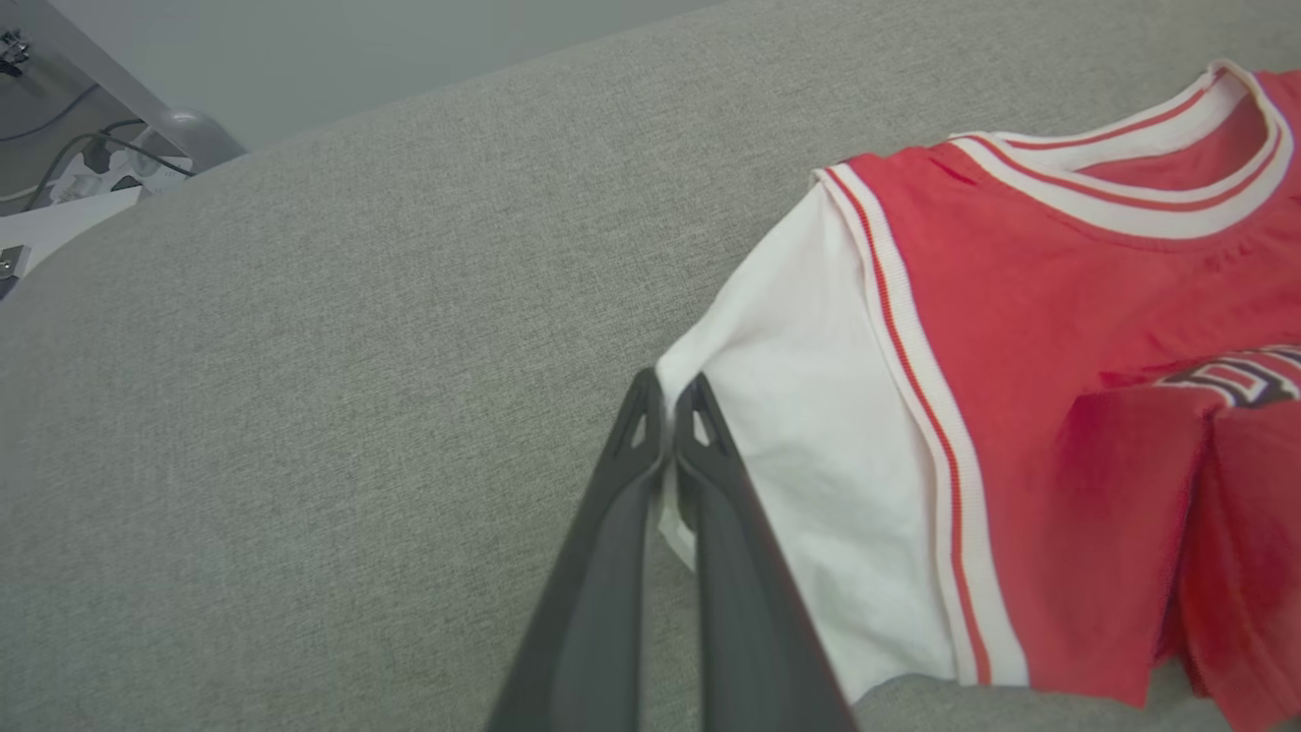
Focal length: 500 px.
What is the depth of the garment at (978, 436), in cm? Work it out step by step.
Real size ≈ 19.8 cm
Edges: (978, 133), (978, 682)
Size in pixels = 682 - 133 = 549 px
Distance from the camera = focal length · real size / size in pixels = 500 · 19.8 / 549 = 18.0 cm
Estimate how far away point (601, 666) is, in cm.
5.5
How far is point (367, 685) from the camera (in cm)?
15.2
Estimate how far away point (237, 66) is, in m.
0.409
